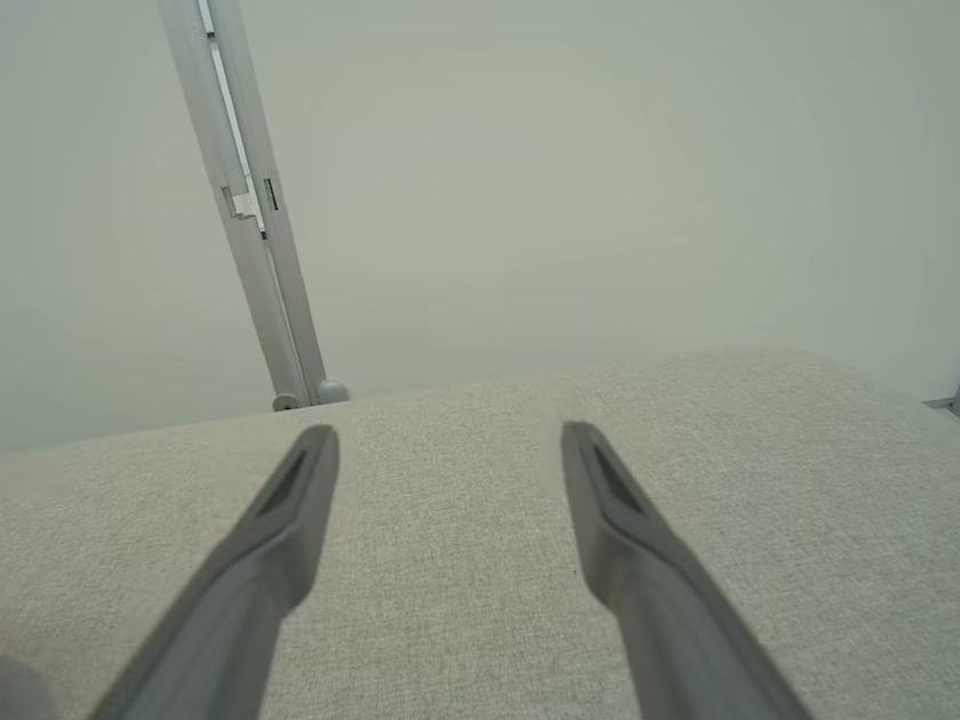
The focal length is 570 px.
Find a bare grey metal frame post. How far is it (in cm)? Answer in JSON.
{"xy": [198, 23], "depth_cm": 55.5}
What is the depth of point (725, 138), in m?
0.630
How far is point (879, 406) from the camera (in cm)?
34.7
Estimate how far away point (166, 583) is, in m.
0.274
